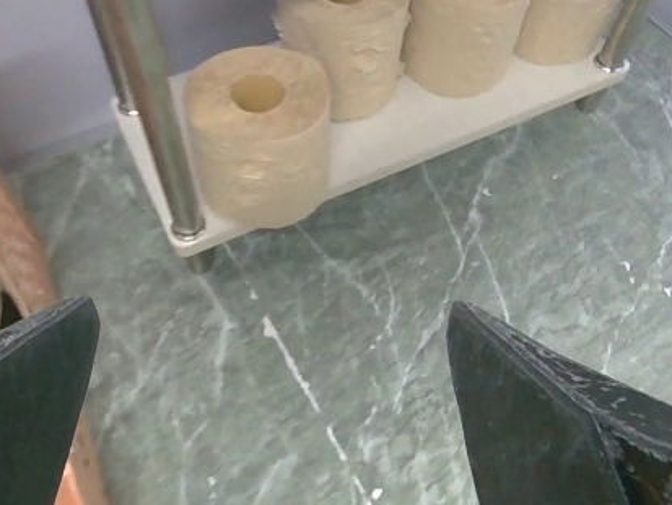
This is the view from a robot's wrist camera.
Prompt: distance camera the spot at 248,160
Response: Around 46.8 centimetres

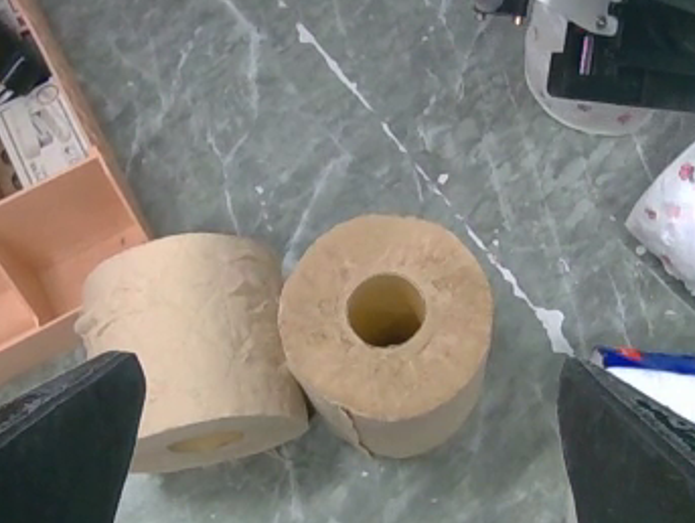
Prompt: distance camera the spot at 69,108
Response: Around 50.4 centimetres

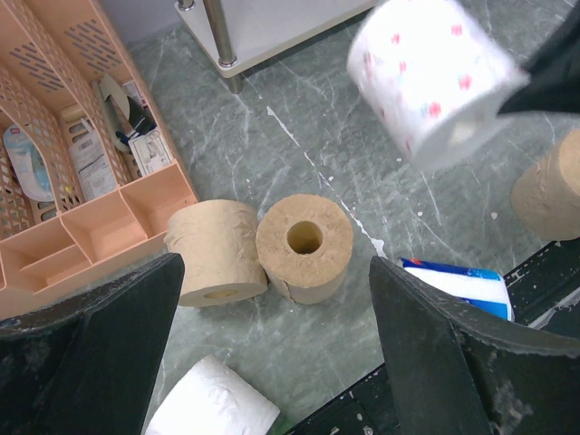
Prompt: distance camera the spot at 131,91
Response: Around 60.6 centimetres

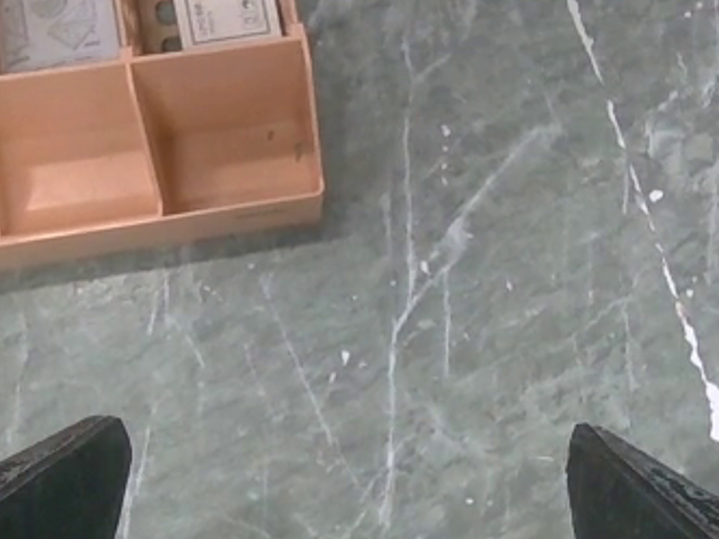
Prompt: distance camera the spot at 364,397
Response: Around 45.6 centimetres

